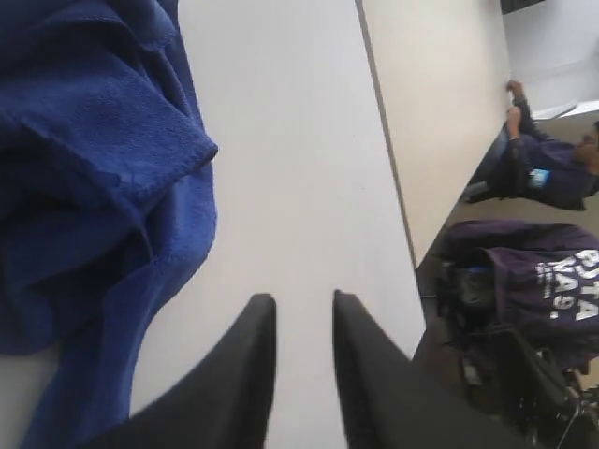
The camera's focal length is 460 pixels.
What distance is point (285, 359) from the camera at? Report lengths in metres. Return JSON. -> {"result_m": 0.378}
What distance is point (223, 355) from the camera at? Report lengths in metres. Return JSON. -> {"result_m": 0.096}
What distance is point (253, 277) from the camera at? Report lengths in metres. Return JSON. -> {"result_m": 0.360}
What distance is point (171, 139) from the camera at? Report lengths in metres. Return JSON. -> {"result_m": 0.226}
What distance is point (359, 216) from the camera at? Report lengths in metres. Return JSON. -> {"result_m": 0.564}
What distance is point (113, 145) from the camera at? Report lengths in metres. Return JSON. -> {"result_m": 0.207}
